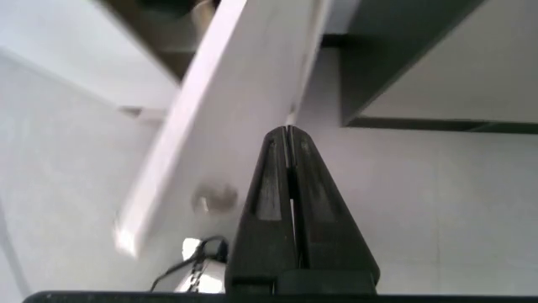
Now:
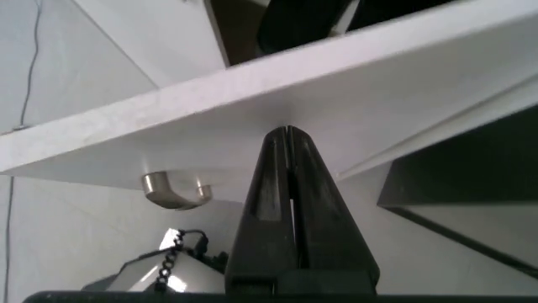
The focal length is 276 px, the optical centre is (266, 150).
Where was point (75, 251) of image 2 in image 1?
[92, 279]
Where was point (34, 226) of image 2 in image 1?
[44, 274]
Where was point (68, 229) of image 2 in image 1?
[77, 263]
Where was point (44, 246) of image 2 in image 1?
[62, 286]
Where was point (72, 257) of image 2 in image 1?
[92, 285]
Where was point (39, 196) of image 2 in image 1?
[36, 246]
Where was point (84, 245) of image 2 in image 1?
[98, 271]
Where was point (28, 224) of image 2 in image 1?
[37, 274]
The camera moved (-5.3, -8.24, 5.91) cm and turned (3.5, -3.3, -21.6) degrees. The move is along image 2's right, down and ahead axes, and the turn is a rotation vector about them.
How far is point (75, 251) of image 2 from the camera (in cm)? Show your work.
Match in image 1: (92, 279)
Lens distortion: small
With the camera's turn undone = (92, 279) rotated by (-3.5, 3.3, 21.6) degrees = (72, 224)
Disparity in y = 224 − 251 = -27 px
Pixels from centre = 224 − 150 = 74 px
Depth = (focal length × move down − pixels from centre × move ahead) ÷ disparity = (276 × (-8.24) − 74 × 5.91) ÷ (-27) = (-2274.24 − 437.34) ÷ (-27) = -2711.58 ÷ (-27) = 100.4 cm
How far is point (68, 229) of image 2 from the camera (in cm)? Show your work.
Match in image 1: (77, 263)
Lens distortion: small
With the camera's turn undone = (77, 263) rotated by (-3.5, 3.3, 21.6) degrees = (66, 204)
Disparity in y = 204 − 229 = -25 px
Pixels from centre = 204 − 150 = 54 px
Depth = (focal length × move down − pixels from centre × move ahead) ÷ disparity = (276 × (-8.24) − 54 × 5.91) ÷ (-25) = (-2274.24 − 319.14) ÷ (-25) = -2593.38 ÷ (-25) = 103.7 cm
